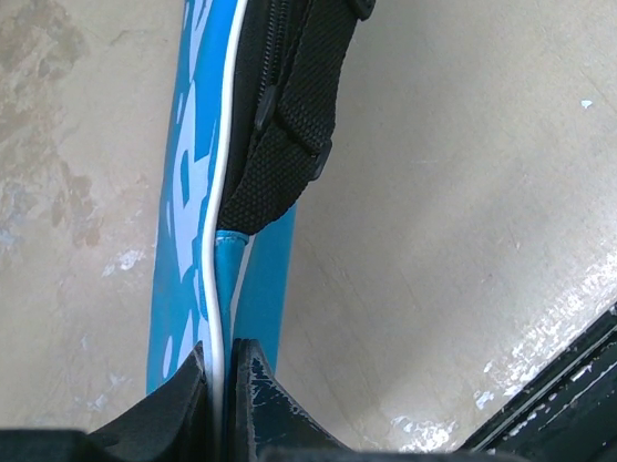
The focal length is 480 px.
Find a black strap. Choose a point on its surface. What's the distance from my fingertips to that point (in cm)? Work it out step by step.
Where the fingertips would meet: pixel (233, 351), depth ≈ 14.8 cm
Black strap: pixel (295, 121), depth ≈ 12.6 cm
Forward = object depth - fingertip depth = 12.6 - 14.8 = -2.2 cm
Right of the fingertips ≈ 1.7 cm
Down from the fingertips ≈ -6.4 cm
Total distance = √(forward² + right² + down²) = √((-2.2)² + 1.7² + (-6.4)²) = 7.0 cm
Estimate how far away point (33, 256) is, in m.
0.39
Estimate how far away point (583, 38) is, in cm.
29.9
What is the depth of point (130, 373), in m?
0.36
